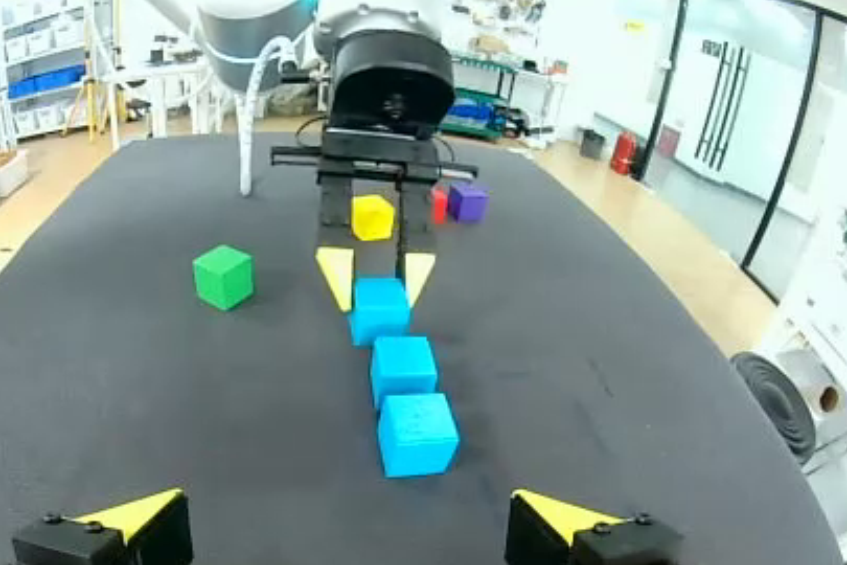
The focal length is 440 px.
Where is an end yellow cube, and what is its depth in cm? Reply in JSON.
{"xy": [373, 212], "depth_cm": 37.3}
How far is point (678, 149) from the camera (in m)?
3.189
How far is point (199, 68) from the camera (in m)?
1.802
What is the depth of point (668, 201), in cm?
345.4
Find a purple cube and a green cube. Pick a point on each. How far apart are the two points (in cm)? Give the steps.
Purple cube: pixel (469, 199), depth ≈ 42.9 cm
Green cube: pixel (222, 273), depth ≈ 27.6 cm
Difference in the image plane ≈ 22.4 cm
Depth difference = 42.9 - 27.6 = 15.3 cm
Straight-line distance = sqrt(difference in the image plane^2 + depth difference^2) = sqrt(22.4^2 + 15.3^2) = 27.1 cm
